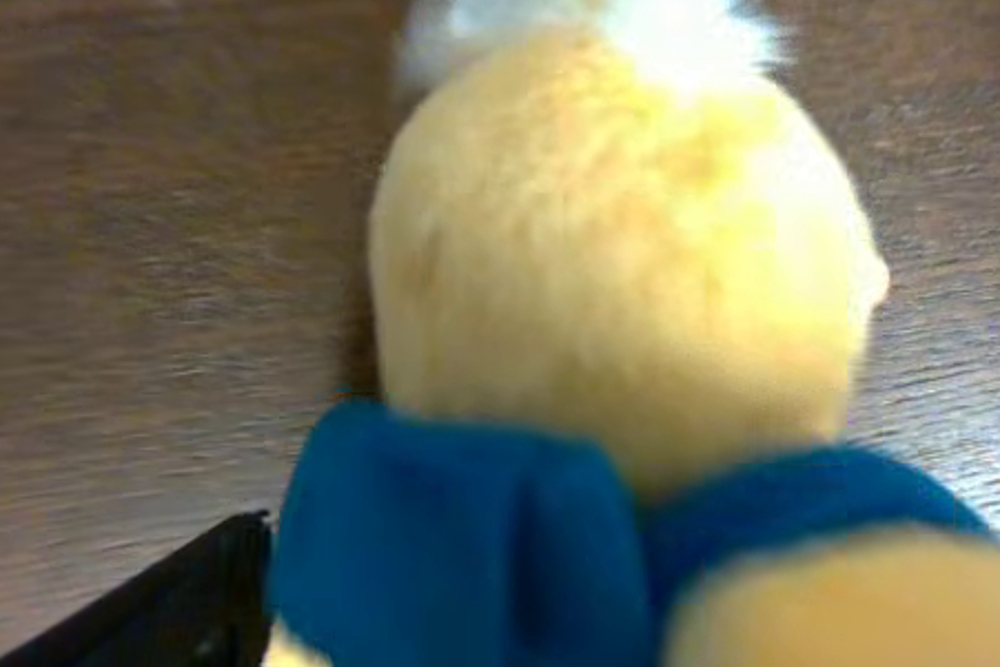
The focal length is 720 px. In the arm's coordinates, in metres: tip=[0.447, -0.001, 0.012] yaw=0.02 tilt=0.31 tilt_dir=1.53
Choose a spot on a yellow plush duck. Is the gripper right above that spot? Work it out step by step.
Yellow plush duck: pixel (630, 273)
Spot straight below the gripper: (557, 480)
Error right in the image ≈ 0.009 m
Error up in the image ≈ 0.037 m
Image right, in the arm's axes = (cos(yaw), sin(yaw)) = (cos(0.02), sin(0.02)) = (1.000, 0.020)
Image up, in the arm's axes = (-sin(yaw), cos(yaw)) = (-0.020, 1.000)
Move = error right · image right + error up · image up = 0.009 · (1.000, 0.020) + 0.037 · (-0.020, 1.000) = (0.008, 0.037) m
New position = tip + move = (0.447, -0.001) + (0.008, 0.037) = (0.455, 0.036) m
Distance to move = √(0.008² + 0.037²) = 0.038 m
Lined up (within 0.02 m)? 0.038 ≥ 0.02, so no
